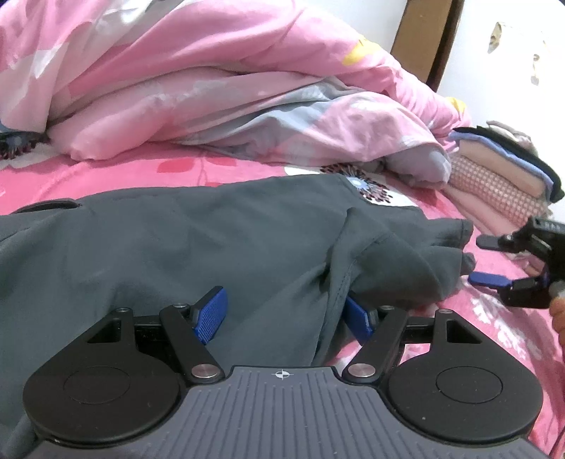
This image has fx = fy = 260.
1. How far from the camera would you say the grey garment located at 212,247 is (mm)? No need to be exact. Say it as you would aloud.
One hundred sixty-two millimetres
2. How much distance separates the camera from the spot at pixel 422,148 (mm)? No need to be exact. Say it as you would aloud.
Four hundred seventeen millimetres
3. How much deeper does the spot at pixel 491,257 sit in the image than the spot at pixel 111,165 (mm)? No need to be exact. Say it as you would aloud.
Ninety-six millimetres
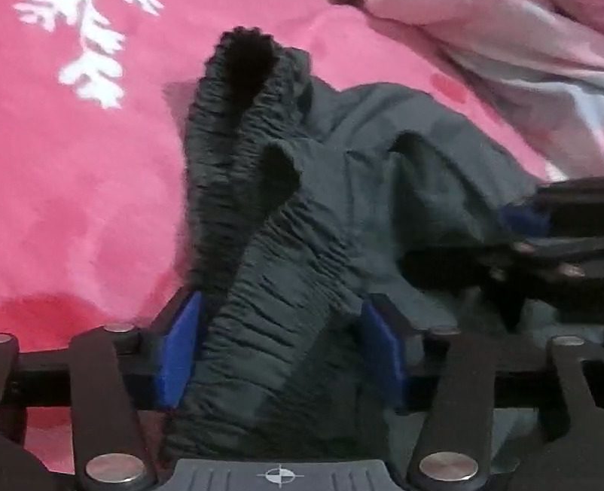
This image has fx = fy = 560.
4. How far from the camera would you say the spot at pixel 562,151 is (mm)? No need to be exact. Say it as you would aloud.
Five hundred seventy-eight millimetres
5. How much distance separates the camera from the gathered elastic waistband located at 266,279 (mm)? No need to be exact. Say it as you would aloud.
One hundred fifty-nine millimetres
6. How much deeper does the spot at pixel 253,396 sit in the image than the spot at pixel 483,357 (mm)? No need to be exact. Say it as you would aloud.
Fifty-two millimetres
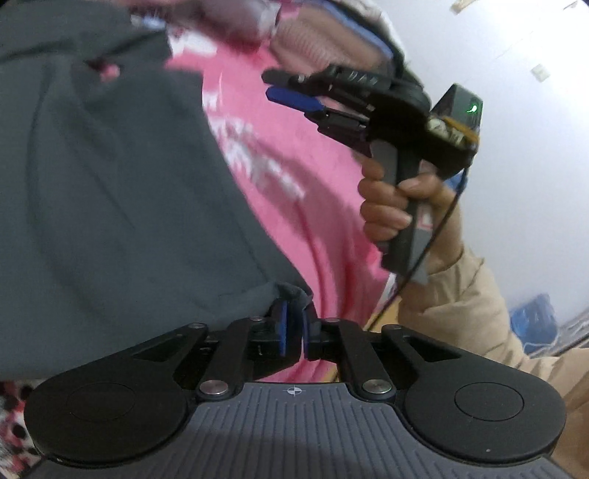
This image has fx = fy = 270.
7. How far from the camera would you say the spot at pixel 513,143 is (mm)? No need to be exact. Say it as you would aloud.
Nine hundred seventy-eight millimetres
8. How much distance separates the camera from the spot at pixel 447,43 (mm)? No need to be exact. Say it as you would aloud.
One thousand twenty-seven millimetres
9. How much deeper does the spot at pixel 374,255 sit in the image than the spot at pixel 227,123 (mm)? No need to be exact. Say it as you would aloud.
Fifty-one millimetres
